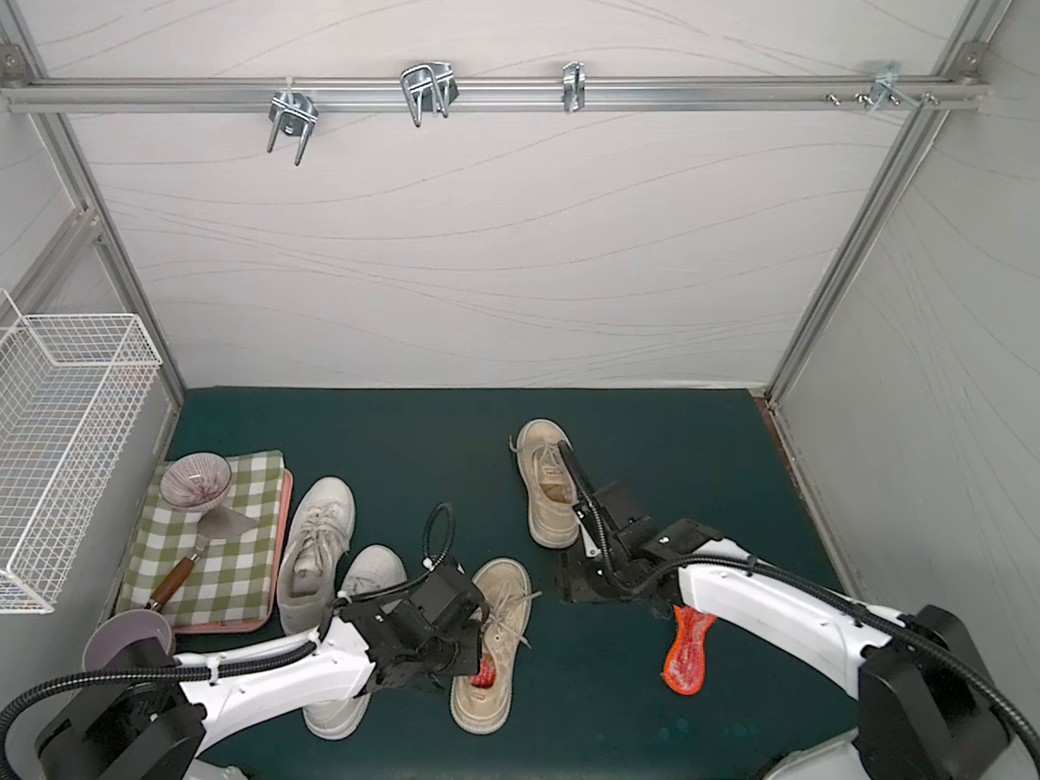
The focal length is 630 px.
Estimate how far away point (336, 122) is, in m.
0.87
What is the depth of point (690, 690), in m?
0.86
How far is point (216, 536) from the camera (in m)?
1.01
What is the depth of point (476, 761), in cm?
81.6
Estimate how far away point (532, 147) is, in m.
0.90
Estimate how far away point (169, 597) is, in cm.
94.8
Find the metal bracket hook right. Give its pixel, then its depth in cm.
(886, 90), 77.5 cm
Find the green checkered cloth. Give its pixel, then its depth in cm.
(234, 579), 97.3 cm
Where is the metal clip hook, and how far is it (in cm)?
(574, 88), 79.6 cm
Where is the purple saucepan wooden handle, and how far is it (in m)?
(109, 642), 0.868 m
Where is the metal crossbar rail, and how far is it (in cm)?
(15, 94), 78.4 cm
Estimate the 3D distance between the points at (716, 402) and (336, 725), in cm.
91.6
